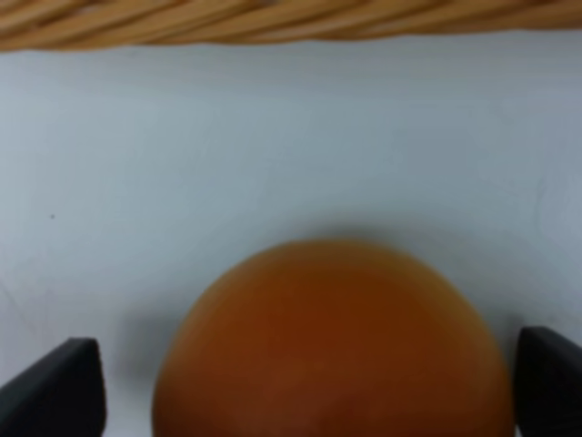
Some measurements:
To reach the basket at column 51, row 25, how far do I go left or right, up or down, forward or back? Answer in cm. Roughly is fine. Answer in a sentence.
Go 6 cm to the left, 7 cm up and 4 cm forward.
